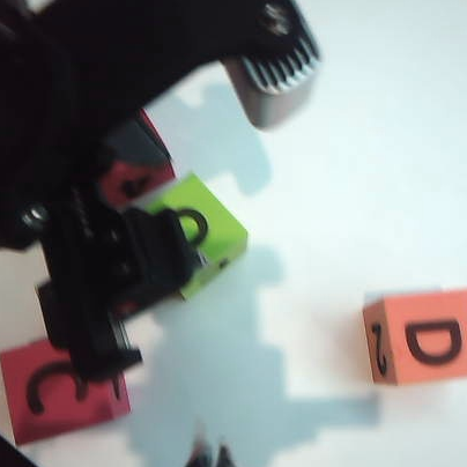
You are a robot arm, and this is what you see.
Operator: Imagine a barrier running down the right edge of the frame. Which would be nearer to it sideways, the orange block seen at x=423, y=338 or the cube seen at x=51, y=401?
Robot: The orange block.
Operator: From the camera, which is not to the left of the other, the orange block seen at x=423, y=338 or the cube seen at x=51, y=401?
Robot: The orange block.
